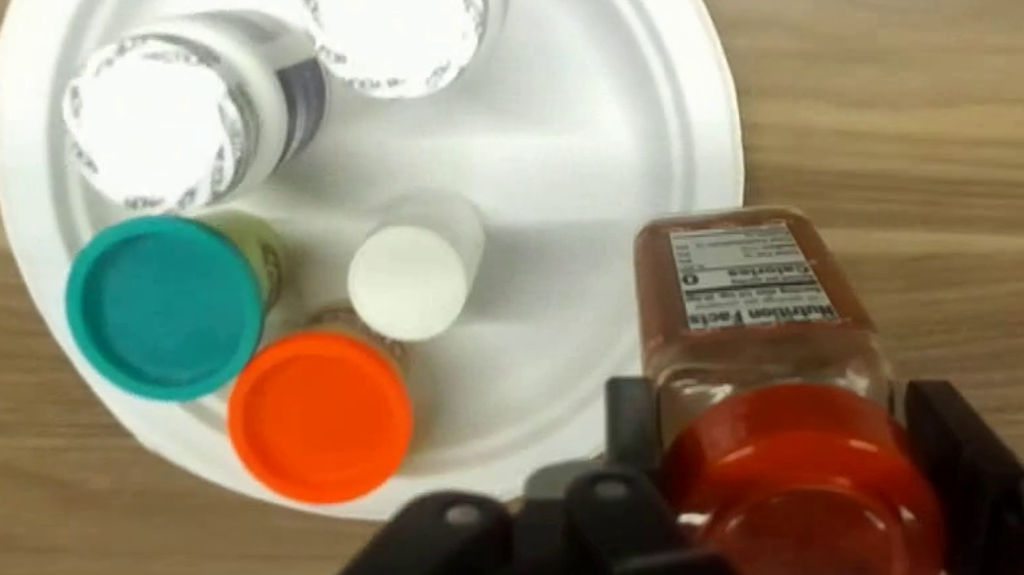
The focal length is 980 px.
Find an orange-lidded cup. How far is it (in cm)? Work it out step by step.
Location: (320, 415)
Opposite edges: (235, 446), (407, 389)
Size in the image = sqrt((407 - 235)**2 + (446 - 389)**2) = 181 px
True size ~ 5.1 cm
Distance from the camera = focal length * true size / size in the image = 980 * 5.1 / 181 = 27.6 cm
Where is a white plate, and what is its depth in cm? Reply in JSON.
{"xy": [601, 100], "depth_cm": 30.3}
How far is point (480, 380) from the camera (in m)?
0.33
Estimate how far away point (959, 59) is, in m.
0.31
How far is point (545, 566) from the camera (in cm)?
11.9
